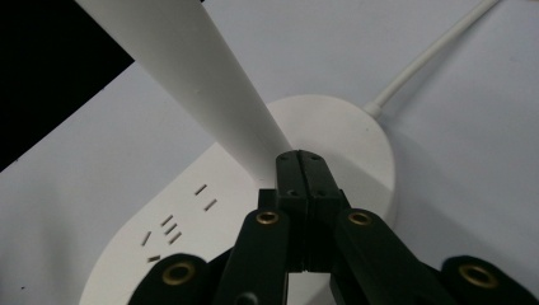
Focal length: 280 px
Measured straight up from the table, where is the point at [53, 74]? Its height is 2.9 centimetres.
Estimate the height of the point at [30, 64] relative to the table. It's 5.2 centimetres up.
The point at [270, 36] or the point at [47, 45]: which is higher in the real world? The point at [47, 45] is higher.
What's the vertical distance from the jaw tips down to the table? The drop is 4.7 centimetres.
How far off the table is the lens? The camera is at 14.1 centimetres.
